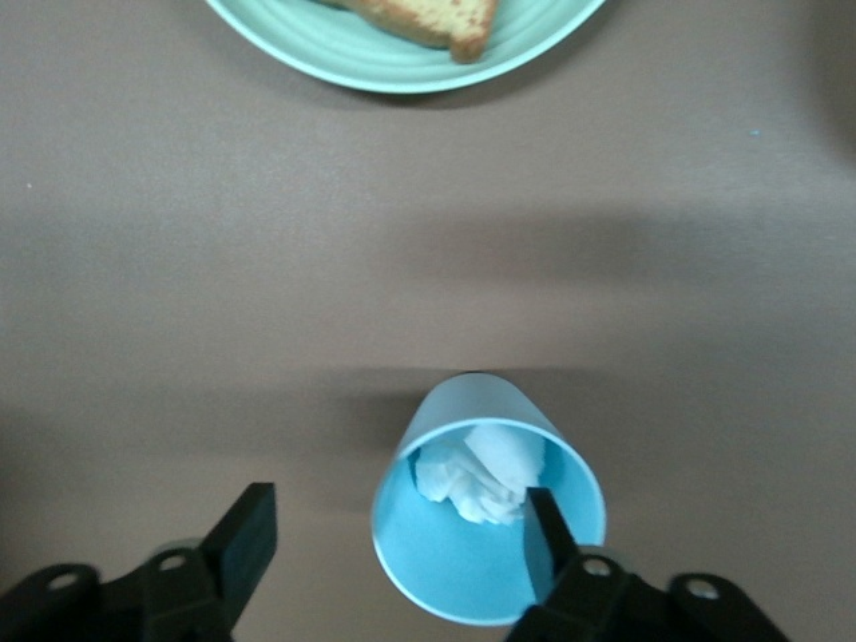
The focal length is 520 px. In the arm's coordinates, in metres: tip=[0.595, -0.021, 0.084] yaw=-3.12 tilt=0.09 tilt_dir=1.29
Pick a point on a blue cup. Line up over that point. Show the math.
Blue cup: at (462, 569)
Where the gripper would land: (411, 452)
Offset right in the image: about 0.021 m
Offset up in the image: about -0.038 m
Image right, in the arm's axes = (cos(yaw), sin(yaw)) = (cos(-3.12), sin(-3.12)) = (-1.000, -0.022)
Image up, in the arm's axes = (-sin(yaw), cos(yaw)) = (0.022, -1.000)
Move = offset right * image right + offset up * image up = 0.021 * (-1.000, -0.022) + (-0.038) * (0.022, -1.000) = (-0.022, 0.038) m
Target = tip + move = (0.595, -0.021) + (-0.022, 0.038) = (0.573, 0.017) m
Distance to move = sqrt((-0.022)^2 + 0.038^2) = 0.044 m
Lined up to begin with (within 0.02 m)? 0.044 >= 0.02, so no
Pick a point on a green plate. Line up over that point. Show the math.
Green plate: at (328, 43)
Where the gripper would land: (411, 452)
Offset right in the image: about -0.030 m
Offset up in the image: about 0.167 m
Image right, in the arm's axes = (cos(yaw), sin(yaw)) = (cos(-3.12), sin(-3.12)) = (-1.000, -0.022)
Image up, in the arm's axes = (-sin(yaw), cos(yaw)) = (0.022, -1.000)
Move = offset right * image right + offset up * image up = -0.030 * (-1.000, -0.022) + 0.167 * (0.022, -1.000) = (0.034, -0.166) m
Target = tip + move = (0.595, -0.021) + (0.034, -0.166) = (0.629, -0.187) m
Distance to move = sqrt(0.034^2 + (-0.166)^2) = 0.169 m
Lined up to begin with (within 0.02 m)? 0.169 >= 0.02, so no
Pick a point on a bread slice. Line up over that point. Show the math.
Bread slice: at (456, 26)
Where the gripper would land: (411, 452)
Offset right in the image: about 0.022 m
Offset up in the image: about 0.165 m
Image right, in the arm's axes = (cos(yaw), sin(yaw)) = (cos(-3.12), sin(-3.12)) = (-1.000, -0.022)
Image up, in the arm's axes = (-sin(yaw), cos(yaw)) = (0.022, -1.000)
Move = offset right * image right + offset up * image up = 0.022 * (-1.000, -0.022) + 0.165 * (0.022, -1.000) = (-0.018, -0.165) m
Target = tip + move = (0.595, -0.021) + (-0.018, -0.165) = (0.577, -0.186) m
Distance to move = sqrt((-0.018)^2 + (-0.165)^2) = 0.166 m
Lined up to begin with (within 0.02 m)? 0.166 >= 0.02, so no
